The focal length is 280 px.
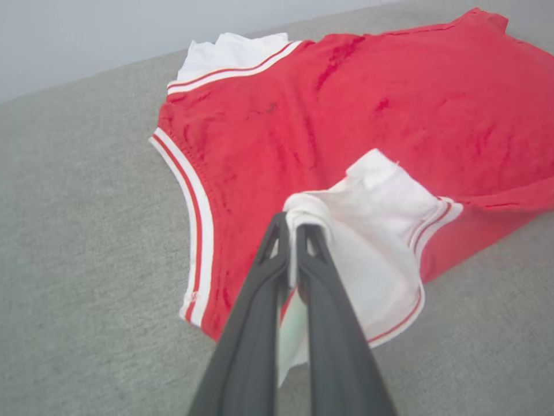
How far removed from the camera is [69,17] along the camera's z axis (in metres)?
0.46

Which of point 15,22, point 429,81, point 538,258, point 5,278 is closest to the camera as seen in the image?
point 538,258

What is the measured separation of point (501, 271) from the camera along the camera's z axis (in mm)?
177

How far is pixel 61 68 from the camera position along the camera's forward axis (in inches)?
20.21

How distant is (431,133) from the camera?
0.23 metres

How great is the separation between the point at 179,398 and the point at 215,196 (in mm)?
130

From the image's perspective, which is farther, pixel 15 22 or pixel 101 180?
pixel 15 22

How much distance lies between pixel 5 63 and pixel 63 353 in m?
0.55

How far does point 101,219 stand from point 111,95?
17.5 centimetres

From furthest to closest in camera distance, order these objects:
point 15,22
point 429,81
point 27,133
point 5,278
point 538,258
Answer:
point 15,22 > point 27,133 > point 429,81 > point 5,278 > point 538,258

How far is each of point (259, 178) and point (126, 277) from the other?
11.4 cm

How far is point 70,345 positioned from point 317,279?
0.18 meters

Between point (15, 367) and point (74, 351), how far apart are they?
0.04 meters

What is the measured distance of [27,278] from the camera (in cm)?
20.5

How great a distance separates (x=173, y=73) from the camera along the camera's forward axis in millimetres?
338

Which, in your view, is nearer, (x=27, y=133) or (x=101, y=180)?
(x=101, y=180)

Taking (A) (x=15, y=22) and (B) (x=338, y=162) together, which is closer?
(B) (x=338, y=162)

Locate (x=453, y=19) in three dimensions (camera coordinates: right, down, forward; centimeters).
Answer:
(24.4, -26.2, 35.2)

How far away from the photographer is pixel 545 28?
1.090ft

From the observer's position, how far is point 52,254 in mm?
213

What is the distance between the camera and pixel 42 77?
0.52 m

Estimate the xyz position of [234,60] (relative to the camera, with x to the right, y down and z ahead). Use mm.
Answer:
(-48, -170, 326)

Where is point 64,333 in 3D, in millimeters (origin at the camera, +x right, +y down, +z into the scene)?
(-129, 76, 183)
